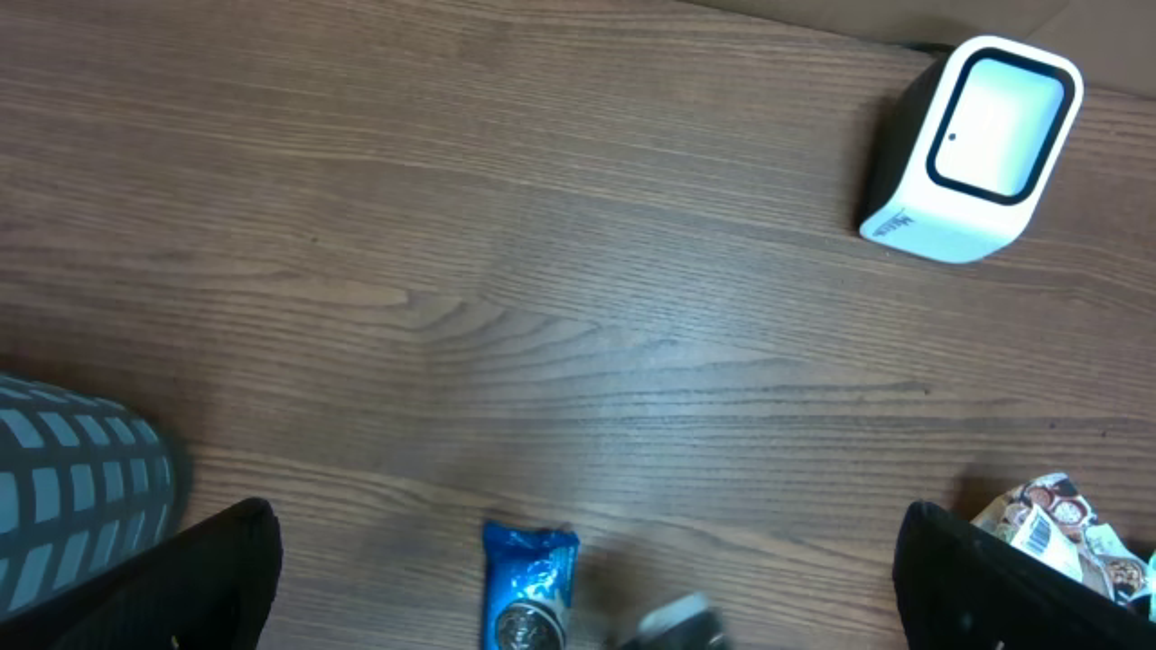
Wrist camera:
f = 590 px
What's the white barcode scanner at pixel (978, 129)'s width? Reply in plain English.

Close to 10.4 cm.

